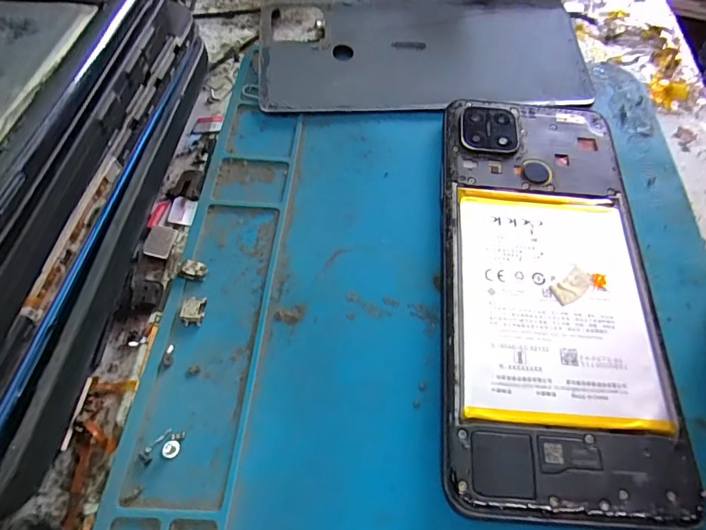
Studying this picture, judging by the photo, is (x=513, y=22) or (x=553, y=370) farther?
(x=513, y=22)

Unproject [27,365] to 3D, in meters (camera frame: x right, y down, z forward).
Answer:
(-0.074, 0.023, 0.108)

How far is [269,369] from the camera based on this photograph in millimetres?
144

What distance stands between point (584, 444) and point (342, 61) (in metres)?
0.187

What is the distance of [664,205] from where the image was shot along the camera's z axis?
17.0cm

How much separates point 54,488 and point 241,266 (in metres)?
0.081

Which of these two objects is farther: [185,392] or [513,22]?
[513,22]

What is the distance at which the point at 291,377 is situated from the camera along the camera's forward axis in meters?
0.143

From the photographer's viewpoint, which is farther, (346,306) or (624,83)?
(624,83)

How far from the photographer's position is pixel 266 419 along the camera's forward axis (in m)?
0.137

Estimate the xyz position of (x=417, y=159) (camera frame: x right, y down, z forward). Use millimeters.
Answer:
(28, -45, 184)

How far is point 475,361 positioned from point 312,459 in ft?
0.188

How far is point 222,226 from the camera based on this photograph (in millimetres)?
170

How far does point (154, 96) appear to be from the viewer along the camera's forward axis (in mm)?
147

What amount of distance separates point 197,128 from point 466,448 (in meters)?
0.166

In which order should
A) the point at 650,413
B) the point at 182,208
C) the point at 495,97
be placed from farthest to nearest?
the point at 495,97 > the point at 182,208 > the point at 650,413

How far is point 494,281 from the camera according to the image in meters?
0.148

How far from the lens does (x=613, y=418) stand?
4.88 inches

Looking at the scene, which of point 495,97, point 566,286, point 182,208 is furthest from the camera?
point 495,97

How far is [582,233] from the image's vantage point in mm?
156

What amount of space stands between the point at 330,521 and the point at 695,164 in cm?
20.6

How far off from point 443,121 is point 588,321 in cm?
10.2

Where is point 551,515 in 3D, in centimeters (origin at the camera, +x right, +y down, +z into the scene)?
(5.4, 6.7, 11.4)
